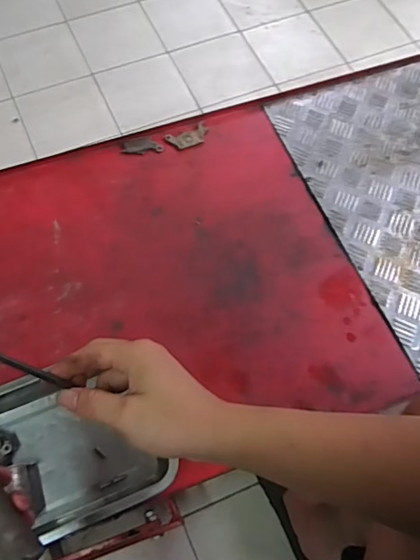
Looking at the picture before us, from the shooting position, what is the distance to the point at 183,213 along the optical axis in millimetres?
867

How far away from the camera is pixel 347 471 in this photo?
0.343 metres

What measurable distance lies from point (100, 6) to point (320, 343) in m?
1.064

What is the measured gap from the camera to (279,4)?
1373 mm

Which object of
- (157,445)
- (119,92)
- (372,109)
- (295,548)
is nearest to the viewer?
(157,445)

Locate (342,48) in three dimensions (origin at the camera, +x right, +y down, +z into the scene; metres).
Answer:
(0.324, -0.574, 1.328)

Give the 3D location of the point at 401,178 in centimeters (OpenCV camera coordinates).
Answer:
(33.2, -17.7, 93.6)

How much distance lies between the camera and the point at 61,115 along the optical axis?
116.4 centimetres

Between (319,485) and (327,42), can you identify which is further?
(327,42)

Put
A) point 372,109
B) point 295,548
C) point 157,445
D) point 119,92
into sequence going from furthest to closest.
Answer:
point 119,92 → point 372,109 → point 295,548 → point 157,445

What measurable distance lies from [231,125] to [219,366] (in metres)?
0.450

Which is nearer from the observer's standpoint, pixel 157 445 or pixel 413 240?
pixel 157 445

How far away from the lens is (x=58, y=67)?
123.0 cm

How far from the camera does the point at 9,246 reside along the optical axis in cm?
81.0

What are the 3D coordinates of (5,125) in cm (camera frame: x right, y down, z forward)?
(-47.6, -35.9, 114.2)

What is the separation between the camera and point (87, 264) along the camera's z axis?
2.652ft

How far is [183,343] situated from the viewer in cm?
78.2

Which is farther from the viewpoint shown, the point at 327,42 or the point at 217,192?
the point at 327,42

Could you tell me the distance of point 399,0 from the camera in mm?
1429

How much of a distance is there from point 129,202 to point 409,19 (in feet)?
3.244

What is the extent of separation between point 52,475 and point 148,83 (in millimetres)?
942

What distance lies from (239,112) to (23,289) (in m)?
0.515

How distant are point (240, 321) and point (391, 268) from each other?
26.7 cm
